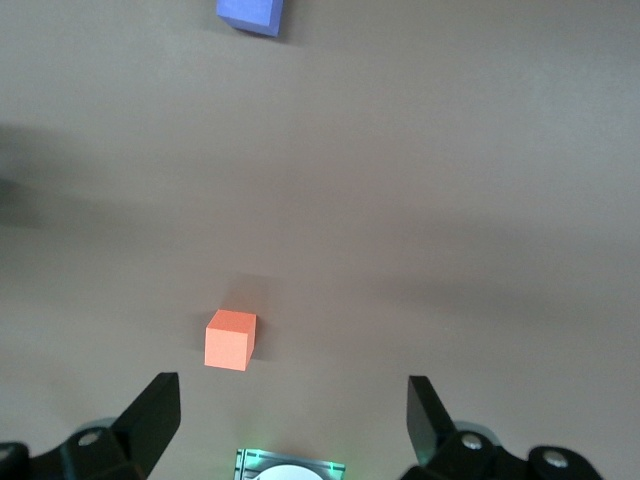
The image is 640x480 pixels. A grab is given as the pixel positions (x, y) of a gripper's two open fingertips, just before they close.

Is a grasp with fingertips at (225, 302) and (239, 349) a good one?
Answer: No

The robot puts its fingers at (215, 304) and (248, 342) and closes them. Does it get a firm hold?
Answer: No

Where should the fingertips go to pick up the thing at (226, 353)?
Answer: [[202, 334], [260, 346]]

